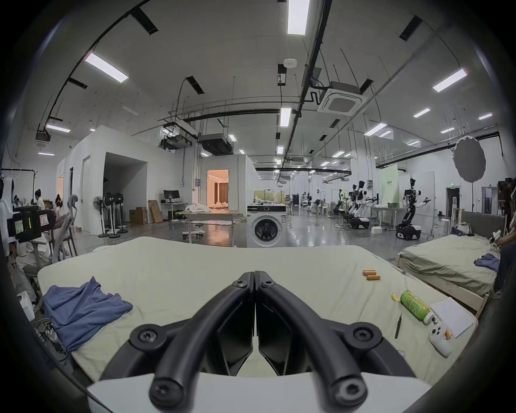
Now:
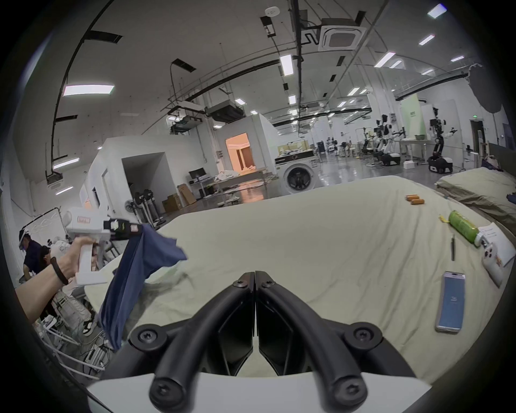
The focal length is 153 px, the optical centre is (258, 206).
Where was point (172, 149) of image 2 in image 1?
[155, 162]
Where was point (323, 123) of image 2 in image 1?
[303, 177]
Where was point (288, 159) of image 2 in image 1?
[260, 209]
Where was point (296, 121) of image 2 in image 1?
[278, 170]
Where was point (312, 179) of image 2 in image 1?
[278, 233]
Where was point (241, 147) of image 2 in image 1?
[220, 181]
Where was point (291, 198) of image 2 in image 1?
[257, 252]
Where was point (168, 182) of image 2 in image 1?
[141, 193]
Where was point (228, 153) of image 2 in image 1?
[206, 184]
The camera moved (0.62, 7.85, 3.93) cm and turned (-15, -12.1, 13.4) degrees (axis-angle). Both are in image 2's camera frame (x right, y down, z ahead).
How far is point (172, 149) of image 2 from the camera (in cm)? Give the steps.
Same point in image 1: (155, 162)
Lens distortion: too large to triangulate
Depth by eye ≈ 531.5 cm
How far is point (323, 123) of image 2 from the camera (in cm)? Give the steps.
Same point in image 1: (303, 177)
Lens distortion: too large to triangulate
Depth by eye ≈ 756.4 cm
